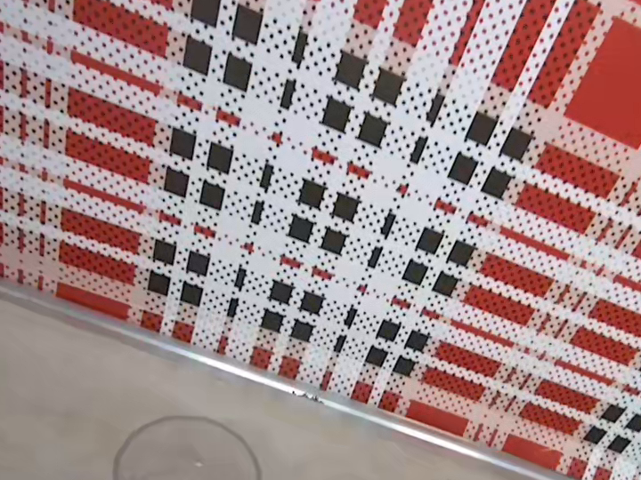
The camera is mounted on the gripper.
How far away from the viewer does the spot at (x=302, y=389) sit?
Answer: around 24.0 inches
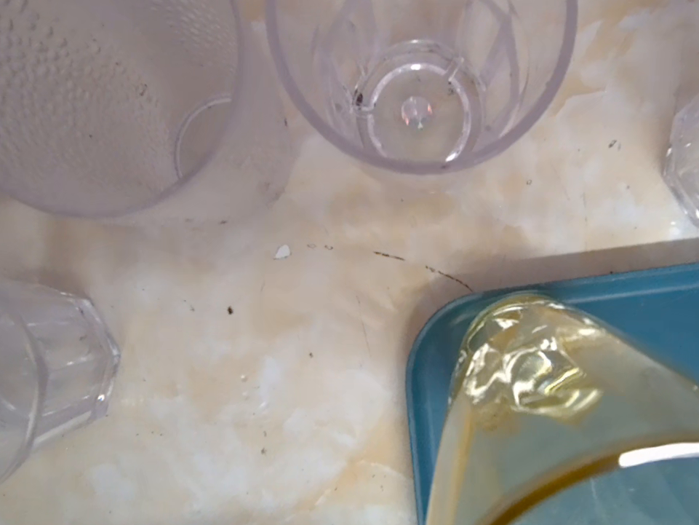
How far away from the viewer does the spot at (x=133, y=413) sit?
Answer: around 9.2 inches
